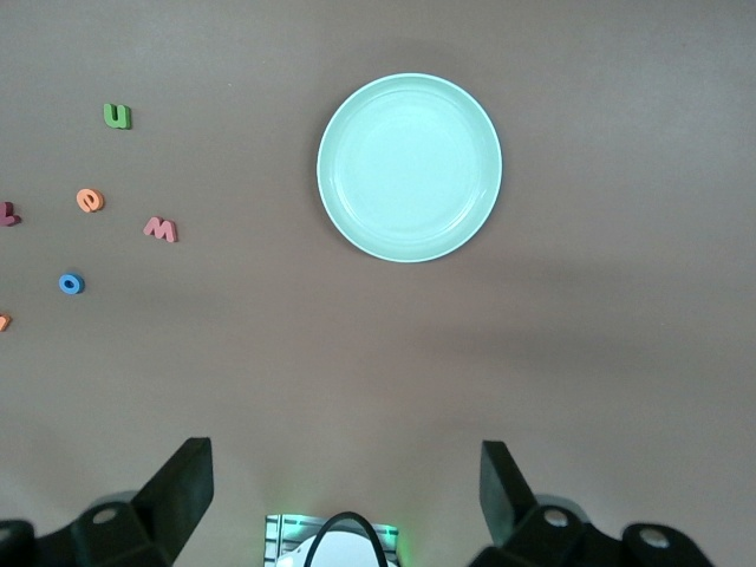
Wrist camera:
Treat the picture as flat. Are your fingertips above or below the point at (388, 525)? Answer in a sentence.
In the picture, the fingertips are above the point at (388, 525).
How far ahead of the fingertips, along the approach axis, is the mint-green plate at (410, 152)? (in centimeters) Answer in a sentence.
Along the tool axis, the mint-green plate at (410, 152) sits beyond the tool tip by 36.2 cm.
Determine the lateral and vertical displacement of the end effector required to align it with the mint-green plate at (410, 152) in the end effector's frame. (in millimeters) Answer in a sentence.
The gripper should go 47 mm to the right and 165 mm up.
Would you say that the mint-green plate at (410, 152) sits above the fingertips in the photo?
Yes.
